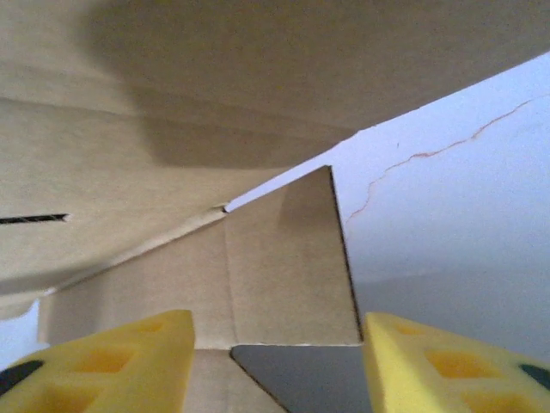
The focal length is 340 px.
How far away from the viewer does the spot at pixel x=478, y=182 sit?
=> 13.8 cm.
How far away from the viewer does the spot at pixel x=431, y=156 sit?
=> 15.5 cm.
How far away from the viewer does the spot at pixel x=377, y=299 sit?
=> 14.7 cm.
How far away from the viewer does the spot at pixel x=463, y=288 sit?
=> 12.8 cm.
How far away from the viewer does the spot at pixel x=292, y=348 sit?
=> 16.6 cm.
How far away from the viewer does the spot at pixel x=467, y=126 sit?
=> 14.9 cm.
